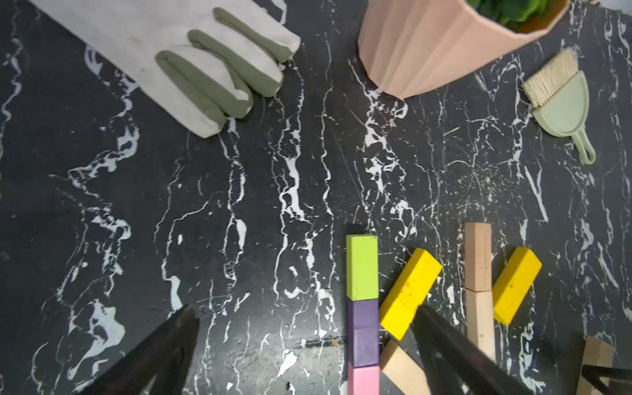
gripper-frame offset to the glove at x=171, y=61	13cm to the left, 10cm up, 17cm forward.
